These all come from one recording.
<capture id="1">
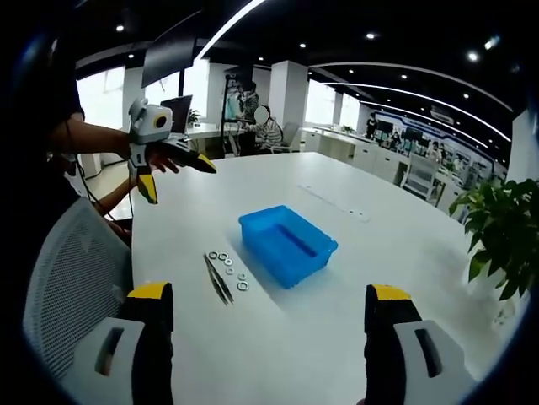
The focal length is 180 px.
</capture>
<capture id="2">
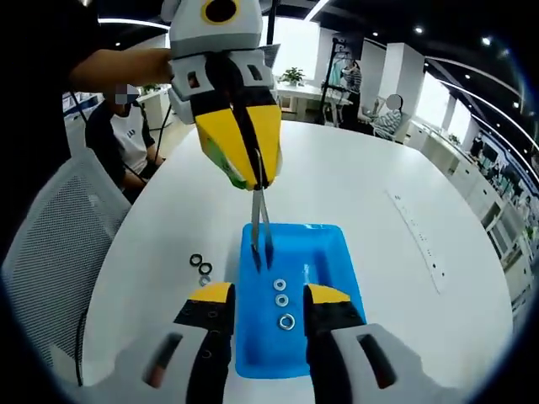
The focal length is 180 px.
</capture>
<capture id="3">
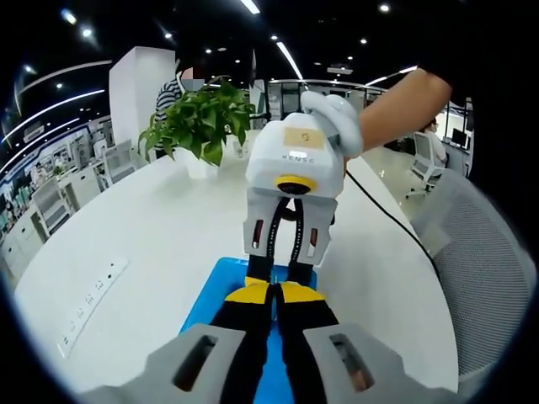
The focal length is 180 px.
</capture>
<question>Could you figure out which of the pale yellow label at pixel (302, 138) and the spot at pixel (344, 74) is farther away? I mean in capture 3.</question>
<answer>the spot at pixel (344, 74)</answer>
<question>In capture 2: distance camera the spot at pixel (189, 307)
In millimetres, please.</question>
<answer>73 mm</answer>
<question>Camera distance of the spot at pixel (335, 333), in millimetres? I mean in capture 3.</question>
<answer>50 mm</answer>
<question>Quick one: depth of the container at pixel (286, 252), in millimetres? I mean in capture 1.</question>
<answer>349 mm</answer>
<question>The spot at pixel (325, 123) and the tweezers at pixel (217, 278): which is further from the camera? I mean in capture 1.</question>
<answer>the spot at pixel (325, 123)</answer>
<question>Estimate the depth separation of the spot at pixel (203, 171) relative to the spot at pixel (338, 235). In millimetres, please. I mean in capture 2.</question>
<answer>164 mm</answer>
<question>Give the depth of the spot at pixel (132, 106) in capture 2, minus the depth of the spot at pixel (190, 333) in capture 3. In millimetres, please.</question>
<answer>497 mm</answer>
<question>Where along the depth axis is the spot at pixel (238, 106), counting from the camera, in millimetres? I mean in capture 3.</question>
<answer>484 mm</answer>
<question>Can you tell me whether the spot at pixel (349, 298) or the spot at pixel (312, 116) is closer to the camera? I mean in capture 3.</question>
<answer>the spot at pixel (312, 116)</answer>
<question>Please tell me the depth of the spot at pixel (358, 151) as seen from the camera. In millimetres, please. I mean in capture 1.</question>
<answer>2426 mm</answer>
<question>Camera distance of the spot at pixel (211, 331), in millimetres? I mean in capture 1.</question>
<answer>192 mm</answer>
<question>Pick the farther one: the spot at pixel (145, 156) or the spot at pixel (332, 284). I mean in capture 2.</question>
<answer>the spot at pixel (145, 156)</answer>
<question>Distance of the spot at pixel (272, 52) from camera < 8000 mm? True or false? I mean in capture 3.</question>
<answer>true</answer>
